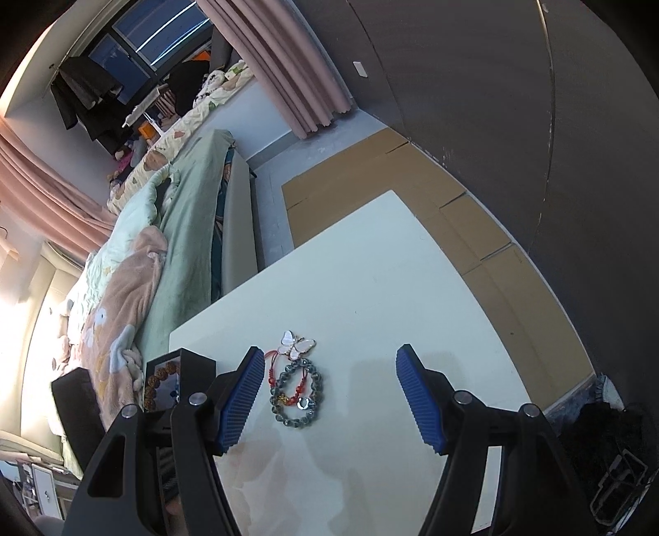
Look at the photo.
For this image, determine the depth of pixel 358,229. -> 299 millimetres.
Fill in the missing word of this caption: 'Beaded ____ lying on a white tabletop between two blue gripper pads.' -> Bracelets
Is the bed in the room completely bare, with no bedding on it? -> No, the bed has sheets and blankets on it.
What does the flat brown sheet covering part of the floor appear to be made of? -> Corrugated cardboard
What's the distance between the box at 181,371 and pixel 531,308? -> Around 755 millimetres.
